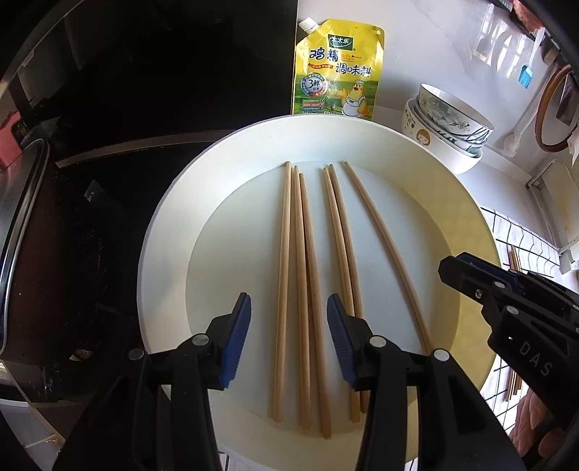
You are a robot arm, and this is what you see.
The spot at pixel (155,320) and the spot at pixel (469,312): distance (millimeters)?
About 261 millimeters
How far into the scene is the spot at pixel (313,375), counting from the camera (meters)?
About 0.144 meters
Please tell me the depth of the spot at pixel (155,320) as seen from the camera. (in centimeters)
About 11.3 centimeters
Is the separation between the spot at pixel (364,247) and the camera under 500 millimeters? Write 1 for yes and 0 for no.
1
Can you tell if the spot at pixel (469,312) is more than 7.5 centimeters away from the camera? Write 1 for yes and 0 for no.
1
